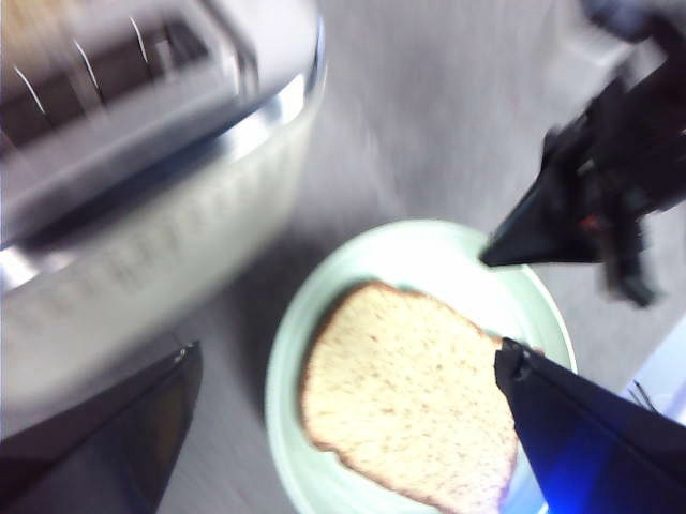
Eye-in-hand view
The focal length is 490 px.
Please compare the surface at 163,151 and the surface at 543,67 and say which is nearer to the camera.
the surface at 163,151
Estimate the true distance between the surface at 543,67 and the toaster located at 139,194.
18.4 inches
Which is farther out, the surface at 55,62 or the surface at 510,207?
the surface at 510,207
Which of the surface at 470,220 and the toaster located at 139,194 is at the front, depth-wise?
the toaster located at 139,194
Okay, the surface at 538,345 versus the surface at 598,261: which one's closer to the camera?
the surface at 598,261
